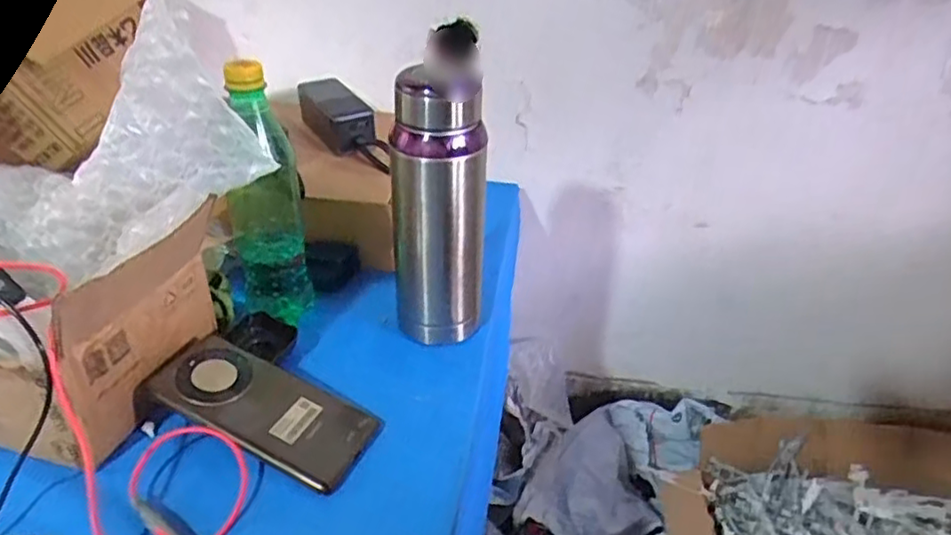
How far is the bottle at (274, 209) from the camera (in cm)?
56.4
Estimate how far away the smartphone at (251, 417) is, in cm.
49.9
